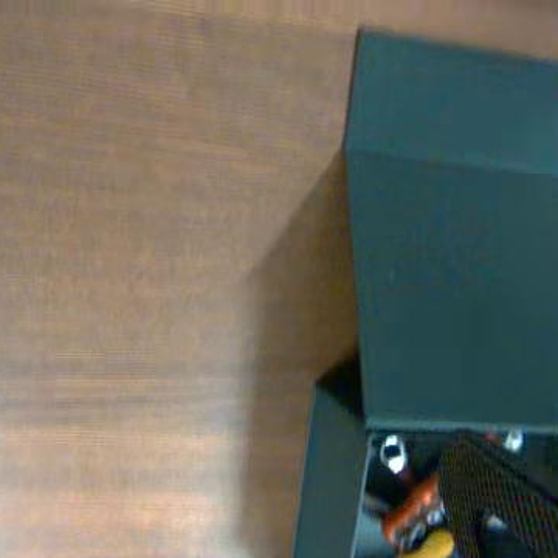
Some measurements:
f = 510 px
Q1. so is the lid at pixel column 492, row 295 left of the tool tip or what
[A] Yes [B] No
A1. B

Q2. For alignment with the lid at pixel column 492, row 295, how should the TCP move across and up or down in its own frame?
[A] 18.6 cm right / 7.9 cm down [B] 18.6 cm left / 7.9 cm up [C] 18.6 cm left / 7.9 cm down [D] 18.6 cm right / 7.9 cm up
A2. A

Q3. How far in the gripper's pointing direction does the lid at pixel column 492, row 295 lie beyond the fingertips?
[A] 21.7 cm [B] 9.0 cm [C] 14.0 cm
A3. A

